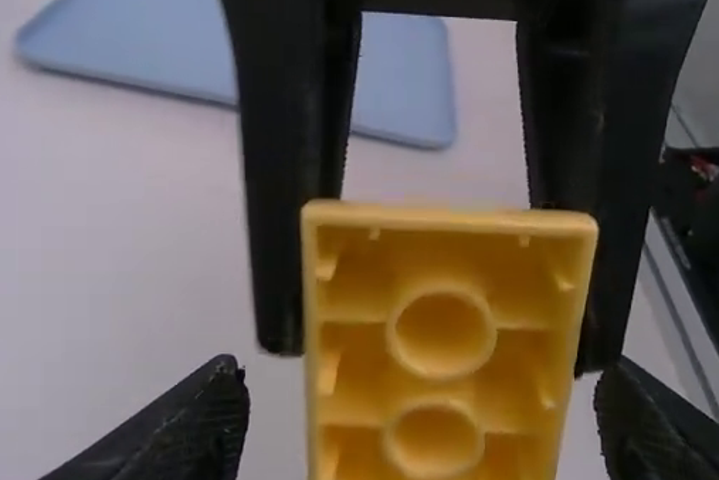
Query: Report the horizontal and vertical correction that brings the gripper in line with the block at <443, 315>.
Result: right 3 mm, up 29 mm
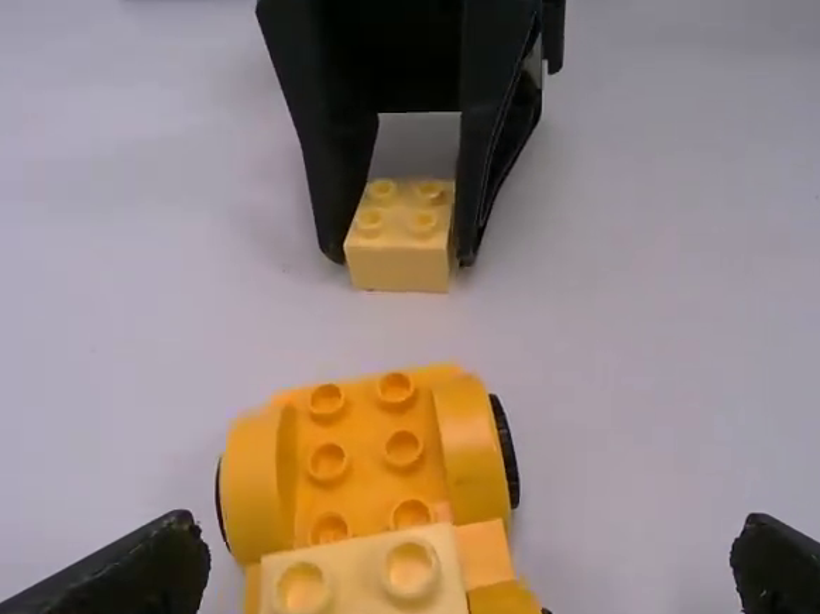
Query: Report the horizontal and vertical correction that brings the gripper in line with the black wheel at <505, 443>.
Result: right 8 mm, up 2 mm
